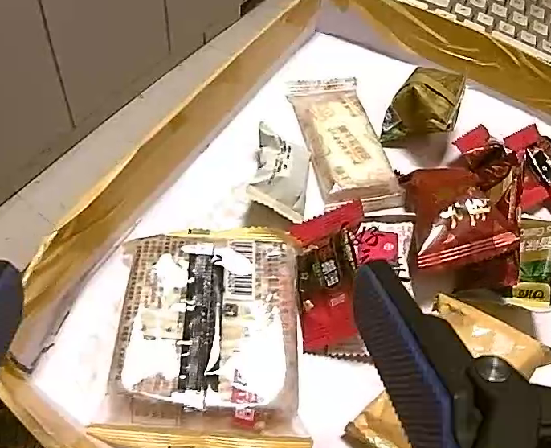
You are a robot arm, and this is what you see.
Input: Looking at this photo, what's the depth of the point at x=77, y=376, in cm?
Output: About 18.4 centimetres from the camera.
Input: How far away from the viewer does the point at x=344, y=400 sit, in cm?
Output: Roughly 19.1 centimetres from the viewpoint.
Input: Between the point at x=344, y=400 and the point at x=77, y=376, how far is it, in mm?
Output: Somewhere around 107 millimetres.
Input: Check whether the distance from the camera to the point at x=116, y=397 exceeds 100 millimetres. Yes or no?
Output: Yes
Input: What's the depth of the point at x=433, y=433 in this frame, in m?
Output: Looks like 0.076 metres.
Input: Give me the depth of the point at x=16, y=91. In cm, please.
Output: Approximately 90.9 centimetres.
